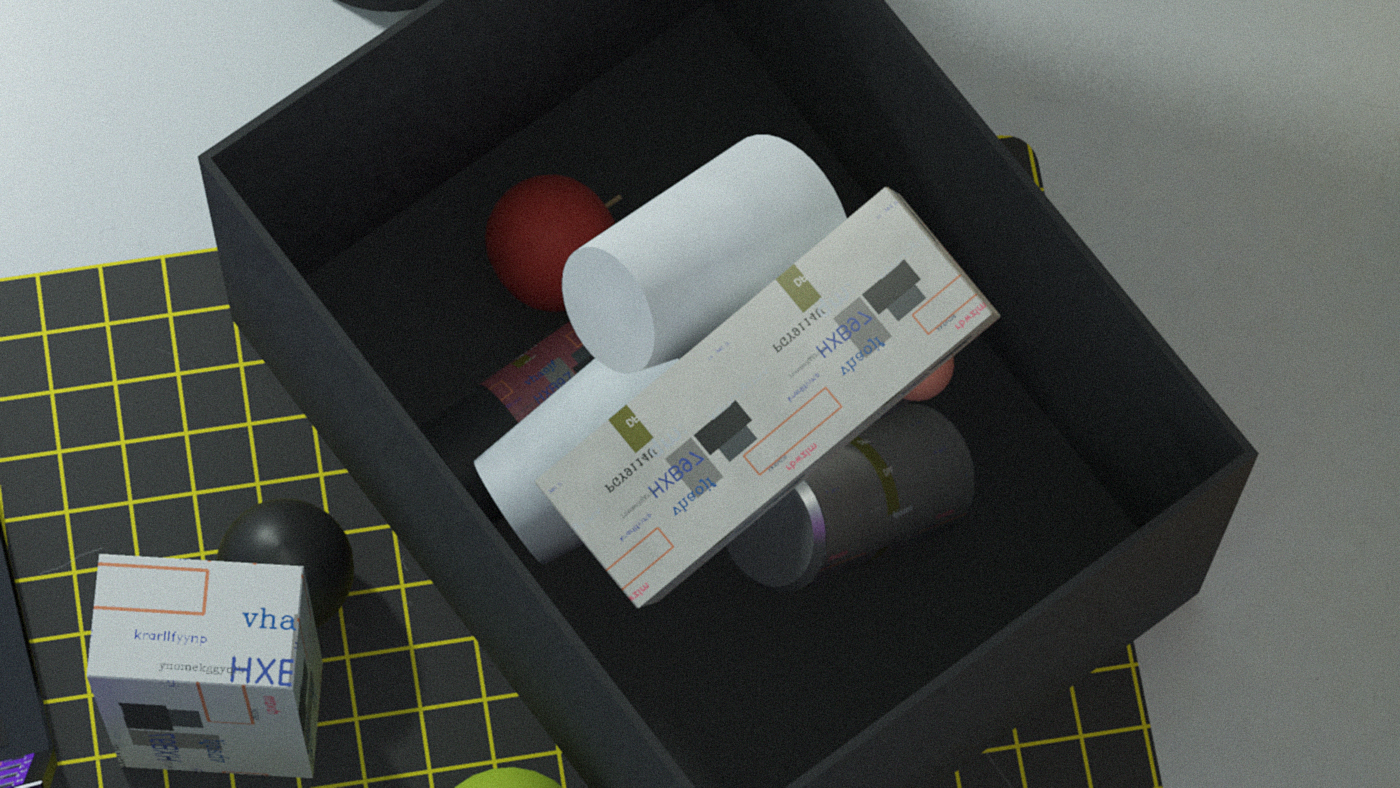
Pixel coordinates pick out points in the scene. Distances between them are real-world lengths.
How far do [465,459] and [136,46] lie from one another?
0.997 feet

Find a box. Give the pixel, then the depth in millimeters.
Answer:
(767,398), 2077 millimeters

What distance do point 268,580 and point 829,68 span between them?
1.285 feet

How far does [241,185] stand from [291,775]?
0.293 m

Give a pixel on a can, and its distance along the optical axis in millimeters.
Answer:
(863,503), 2219 millimeters

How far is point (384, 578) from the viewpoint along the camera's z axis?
230.9 cm

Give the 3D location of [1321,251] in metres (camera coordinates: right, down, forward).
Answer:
(0.314, -0.072, 2.377)

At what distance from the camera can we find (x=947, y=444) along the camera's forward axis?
7.453 feet

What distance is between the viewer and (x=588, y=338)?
212.6cm

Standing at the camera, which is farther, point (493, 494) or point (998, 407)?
point (998, 407)

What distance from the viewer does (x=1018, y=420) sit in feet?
7.678

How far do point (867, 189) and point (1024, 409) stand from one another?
5.43 inches

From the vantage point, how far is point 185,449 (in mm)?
2329

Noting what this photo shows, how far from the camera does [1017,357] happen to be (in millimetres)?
2323

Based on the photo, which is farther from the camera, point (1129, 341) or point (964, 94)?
point (964, 94)

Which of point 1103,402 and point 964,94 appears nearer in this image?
point 1103,402

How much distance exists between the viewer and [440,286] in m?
2.356

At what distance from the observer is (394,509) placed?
227.3cm

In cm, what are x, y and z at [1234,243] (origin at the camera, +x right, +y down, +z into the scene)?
(27.0, -7.6, 237.7)
